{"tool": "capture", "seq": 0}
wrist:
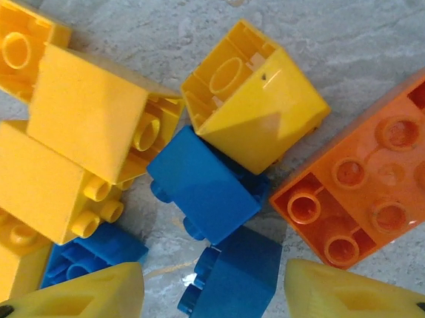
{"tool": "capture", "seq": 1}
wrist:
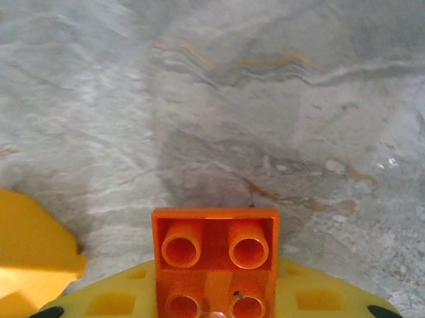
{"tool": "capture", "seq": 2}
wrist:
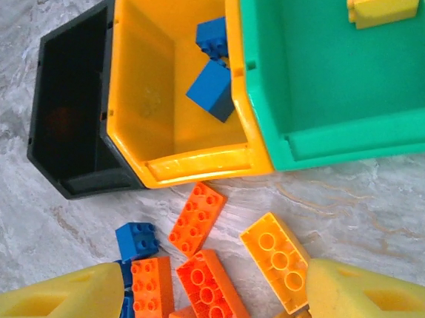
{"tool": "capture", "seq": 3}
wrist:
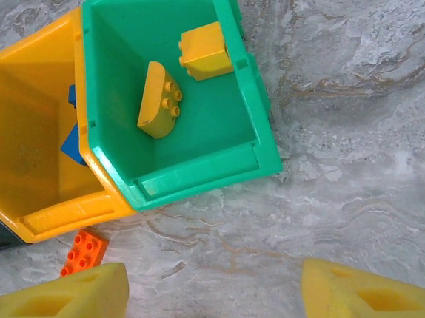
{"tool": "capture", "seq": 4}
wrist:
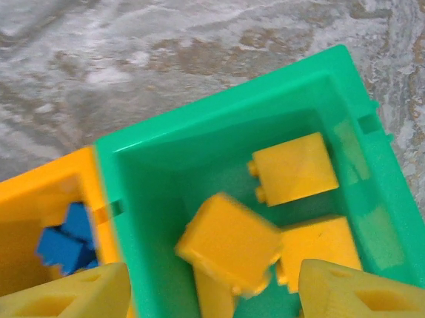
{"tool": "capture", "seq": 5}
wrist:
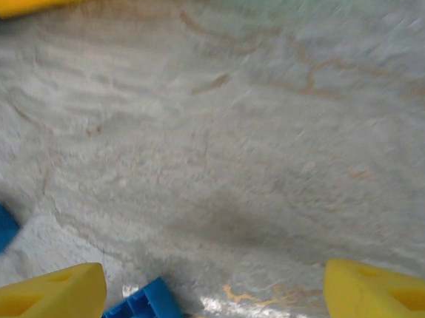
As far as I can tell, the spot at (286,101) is fifteen centimetres from the camera.
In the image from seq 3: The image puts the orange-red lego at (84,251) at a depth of twenty-seven centimetres.
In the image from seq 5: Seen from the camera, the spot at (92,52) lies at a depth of nineteen centimetres.
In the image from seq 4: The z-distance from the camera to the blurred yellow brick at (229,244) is fourteen centimetres.
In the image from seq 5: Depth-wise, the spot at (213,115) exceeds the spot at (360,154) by two centimetres.
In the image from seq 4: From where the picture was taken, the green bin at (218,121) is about thirteen centimetres away.
